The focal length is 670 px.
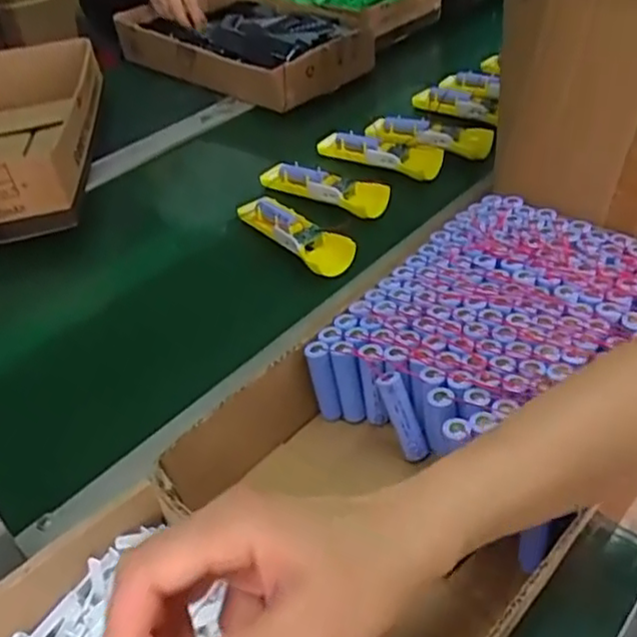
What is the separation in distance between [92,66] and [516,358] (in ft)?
2.426

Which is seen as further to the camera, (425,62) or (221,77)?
(425,62)

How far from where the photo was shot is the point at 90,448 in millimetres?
739

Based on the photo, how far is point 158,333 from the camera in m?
0.752

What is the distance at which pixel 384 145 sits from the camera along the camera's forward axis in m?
0.797

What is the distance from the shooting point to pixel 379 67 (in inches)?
40.56

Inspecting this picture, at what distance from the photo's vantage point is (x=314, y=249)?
680 mm

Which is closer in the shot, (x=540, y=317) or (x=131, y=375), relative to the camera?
(x=540, y=317)

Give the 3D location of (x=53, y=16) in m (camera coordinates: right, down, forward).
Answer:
(-0.575, -0.656, 1.452)

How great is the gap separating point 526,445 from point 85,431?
0.559 metres

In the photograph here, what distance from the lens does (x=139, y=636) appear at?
0.239 meters

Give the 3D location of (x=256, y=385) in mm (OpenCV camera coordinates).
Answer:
(-43, 47, 471)

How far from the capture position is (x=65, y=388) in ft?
2.441

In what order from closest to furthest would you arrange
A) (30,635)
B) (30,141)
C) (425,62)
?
(30,635) < (30,141) < (425,62)

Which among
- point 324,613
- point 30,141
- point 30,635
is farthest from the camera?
point 30,141

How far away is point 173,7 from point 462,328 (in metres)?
0.793

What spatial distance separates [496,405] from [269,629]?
24.5 centimetres

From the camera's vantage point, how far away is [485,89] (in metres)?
0.888

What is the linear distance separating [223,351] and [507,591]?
40.9cm

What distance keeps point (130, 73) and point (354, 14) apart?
13.60 inches

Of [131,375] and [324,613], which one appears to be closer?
[324,613]

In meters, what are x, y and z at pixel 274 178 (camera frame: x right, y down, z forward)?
(-0.051, -0.164, 0.784)

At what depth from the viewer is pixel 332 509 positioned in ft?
0.919
